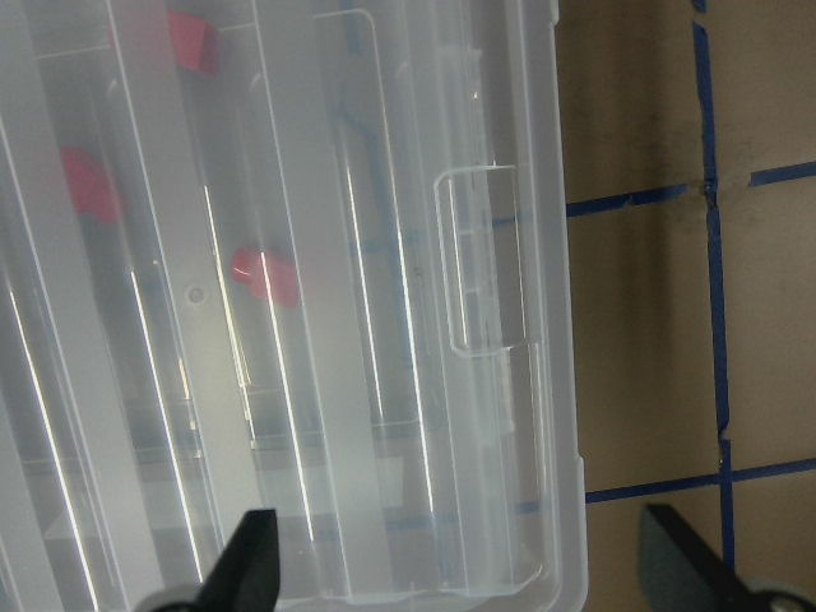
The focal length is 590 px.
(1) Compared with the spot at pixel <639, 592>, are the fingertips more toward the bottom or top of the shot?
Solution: The fingertips are nearer the top of the shot than the spot at pixel <639, 592>.
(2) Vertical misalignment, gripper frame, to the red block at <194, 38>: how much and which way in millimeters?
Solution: The red block at <194, 38> is 170 millimeters up.
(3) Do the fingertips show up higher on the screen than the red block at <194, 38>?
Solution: No.
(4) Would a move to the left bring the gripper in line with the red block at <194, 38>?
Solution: yes
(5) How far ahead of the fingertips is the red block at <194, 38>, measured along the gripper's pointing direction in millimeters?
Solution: Still 126 millimeters.
